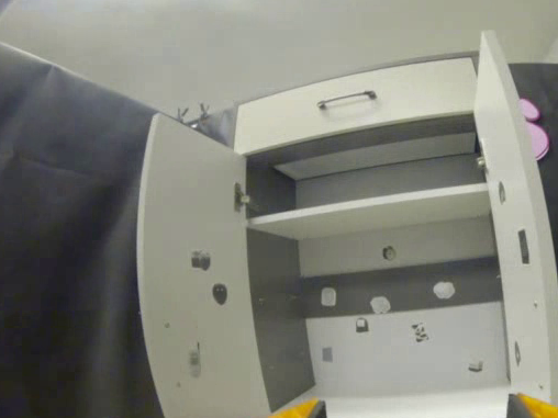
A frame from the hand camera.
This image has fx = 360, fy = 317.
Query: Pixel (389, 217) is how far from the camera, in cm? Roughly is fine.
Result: 70
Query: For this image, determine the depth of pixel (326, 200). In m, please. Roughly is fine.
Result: 0.92
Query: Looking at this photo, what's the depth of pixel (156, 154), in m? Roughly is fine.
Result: 0.49
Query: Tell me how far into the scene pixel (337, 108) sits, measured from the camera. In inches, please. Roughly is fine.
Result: 27
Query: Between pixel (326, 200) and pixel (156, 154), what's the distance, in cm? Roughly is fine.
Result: 54
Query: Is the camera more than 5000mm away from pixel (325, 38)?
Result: nope
